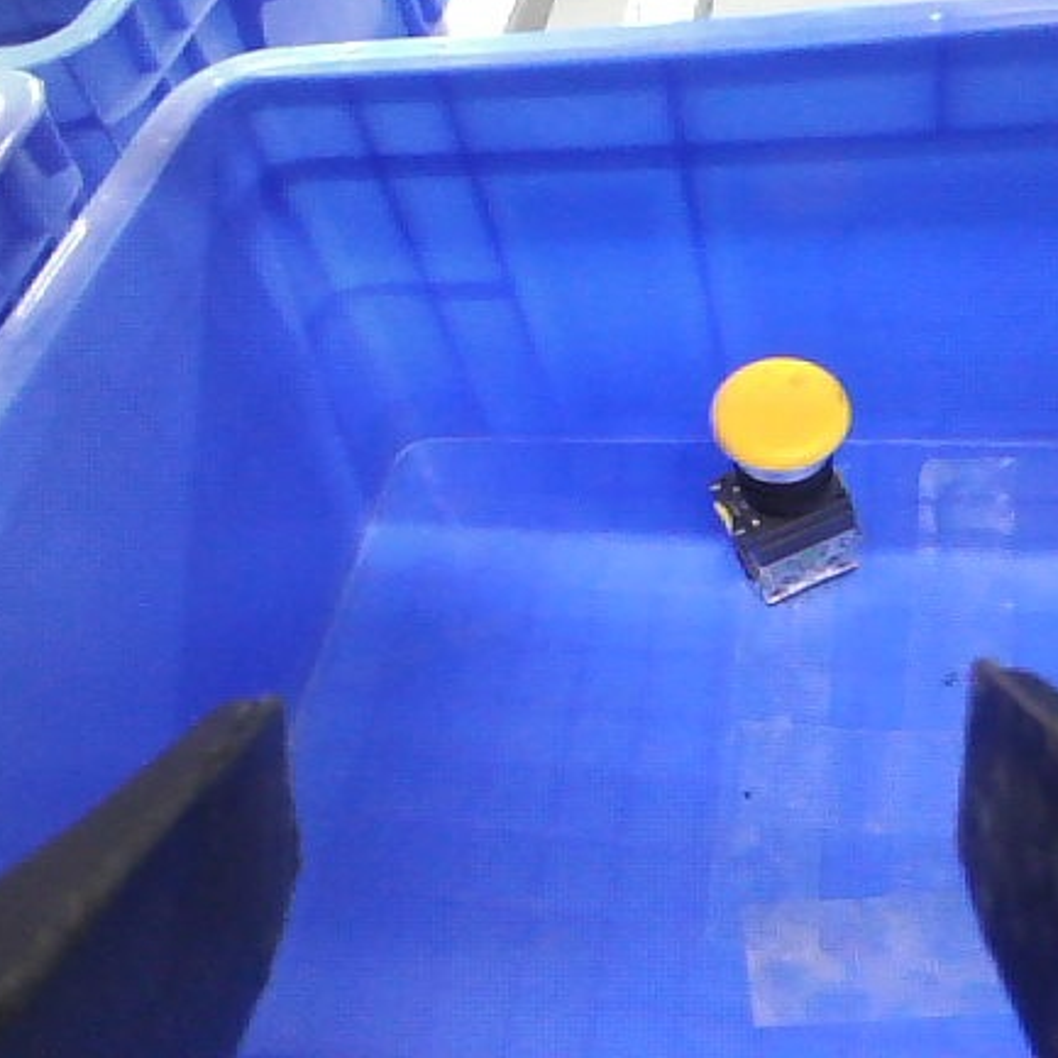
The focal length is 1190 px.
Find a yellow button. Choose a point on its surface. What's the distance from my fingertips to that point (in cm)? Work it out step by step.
Where the fingertips would meet: pixel (625, 771), depth ≈ 11.7 cm
Yellow button: pixel (780, 411), depth ≈ 31.5 cm
Forward = object depth - fingertip depth = 31.5 - 11.7 = 19.8 cm
Right of the fingertips ≈ 4.2 cm
Down from the fingertips ≈ -4.1 cm
Total distance = √(forward² + right² + down²) = √(19.8² + 4.2² + (-4.1)²) = 20.7 cm
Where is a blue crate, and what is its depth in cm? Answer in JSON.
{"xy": [333, 428], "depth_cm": 39.1}
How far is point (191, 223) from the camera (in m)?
0.316
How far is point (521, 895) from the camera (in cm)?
32.3
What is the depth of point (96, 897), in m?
0.080
